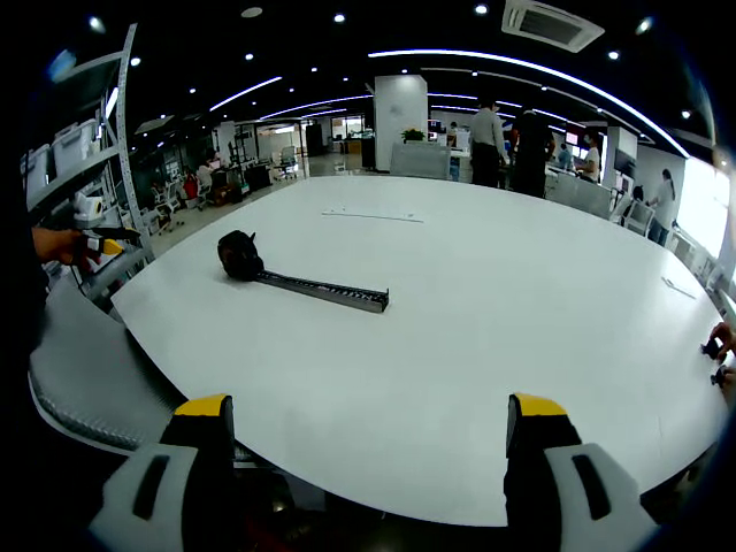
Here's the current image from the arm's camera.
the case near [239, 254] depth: 38.1 centimeters.
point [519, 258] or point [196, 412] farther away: Point [519, 258].
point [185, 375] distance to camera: 22.7 centimeters.
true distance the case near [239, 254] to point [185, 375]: 23.0 centimeters.
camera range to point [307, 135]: 528.5 centimeters.
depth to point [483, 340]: 27.5 centimeters.
